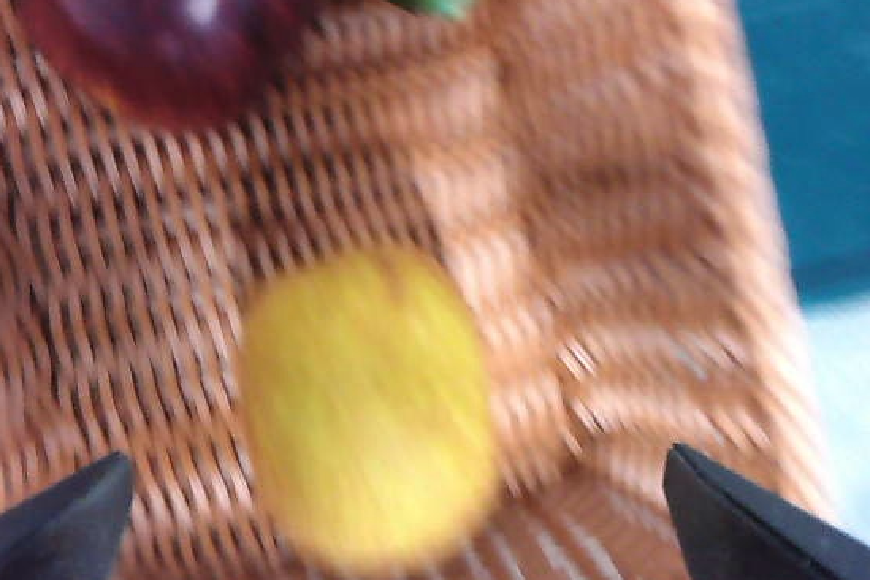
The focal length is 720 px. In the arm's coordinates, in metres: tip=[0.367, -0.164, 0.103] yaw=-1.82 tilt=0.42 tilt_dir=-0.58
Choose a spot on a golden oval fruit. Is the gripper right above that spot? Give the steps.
Golden oval fruit: pixel (366, 408)
Spot straight below the gripper: (390, 445)
Offset right in the image ≈ -0.005 m
Offset up in the image ≈ 0.007 m
Image right, in the arm's axes = (cos(yaw), sin(yaw)) = (cos(-1.82), sin(-1.82)) = (-0.247, -0.969)
Image up, in the arm's axes = (-sin(yaw), cos(yaw)) = (0.969, -0.247)
Move = offset right × image right + offset up × image up = -0.005 × (-0.247, -0.969) + 0.007 × (0.969, -0.247) = (0.008, 0.003) m
Goal = tip + move = (0.367, -0.164) + (0.008, 0.003) = (0.375, -0.161) m
Length of the move = √(0.008² + 0.003²) = 0.009 m
Lined up (within 0.02 m)? 0.009 < 0.02, so yes
